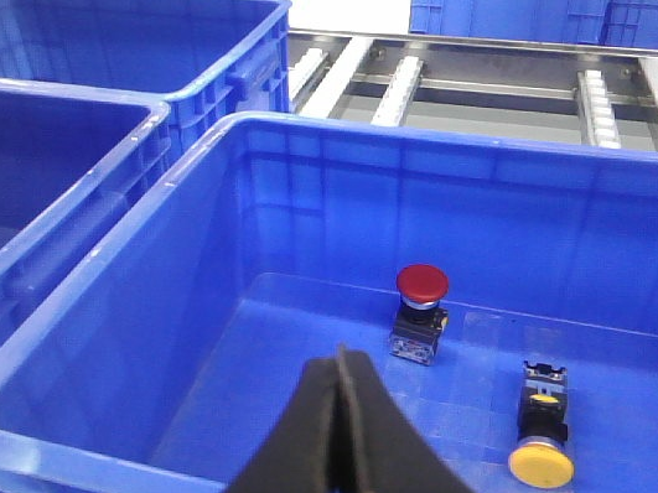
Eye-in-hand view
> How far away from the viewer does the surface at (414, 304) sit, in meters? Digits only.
0.425
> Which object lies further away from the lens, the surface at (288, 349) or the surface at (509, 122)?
surface at (509, 122)
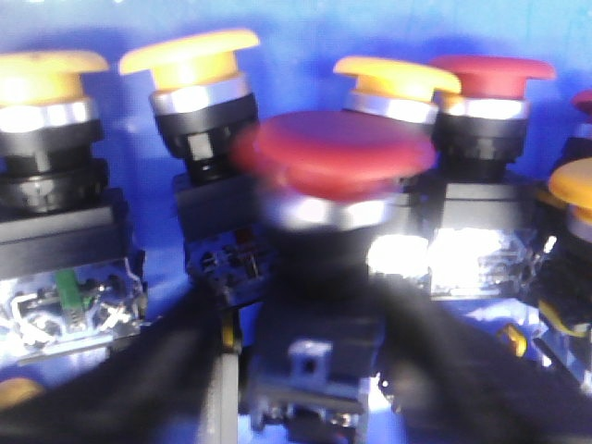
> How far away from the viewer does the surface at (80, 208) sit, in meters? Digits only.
0.113
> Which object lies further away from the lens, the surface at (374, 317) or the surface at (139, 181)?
surface at (139, 181)
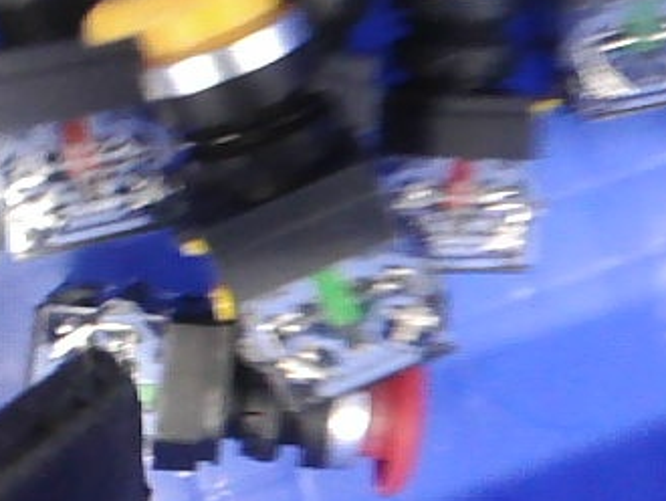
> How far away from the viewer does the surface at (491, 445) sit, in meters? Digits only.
0.252
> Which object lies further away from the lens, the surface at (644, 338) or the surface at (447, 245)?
surface at (644, 338)
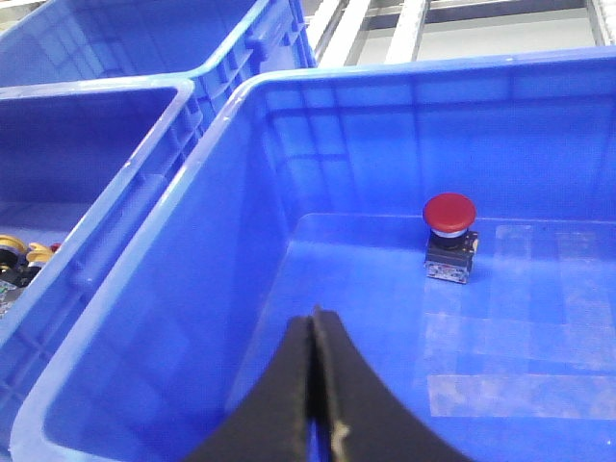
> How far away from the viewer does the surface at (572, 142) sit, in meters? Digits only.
0.346
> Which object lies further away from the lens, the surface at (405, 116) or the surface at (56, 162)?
surface at (56, 162)
